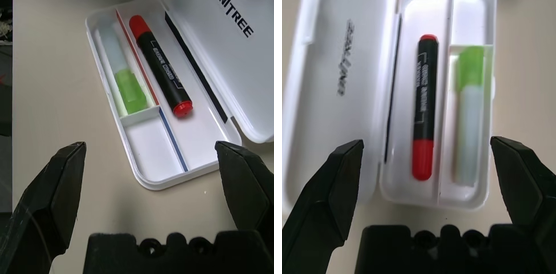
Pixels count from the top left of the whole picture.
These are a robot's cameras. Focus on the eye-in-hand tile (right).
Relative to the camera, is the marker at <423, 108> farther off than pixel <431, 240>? yes
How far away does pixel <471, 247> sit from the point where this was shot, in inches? 2.4 inches
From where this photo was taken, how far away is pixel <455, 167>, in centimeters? 18.7 centimeters
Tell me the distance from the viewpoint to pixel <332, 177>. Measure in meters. 0.087 meters
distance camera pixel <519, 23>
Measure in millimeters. 206 millimeters
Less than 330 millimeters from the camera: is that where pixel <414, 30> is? yes
